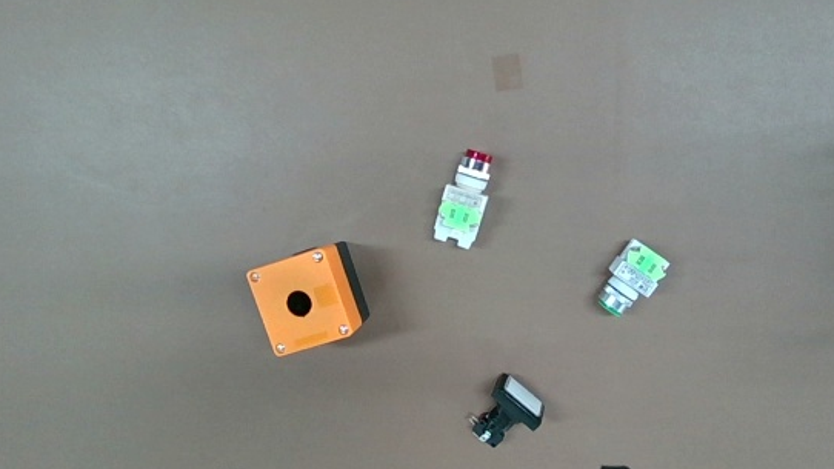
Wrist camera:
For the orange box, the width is 3.4 in.
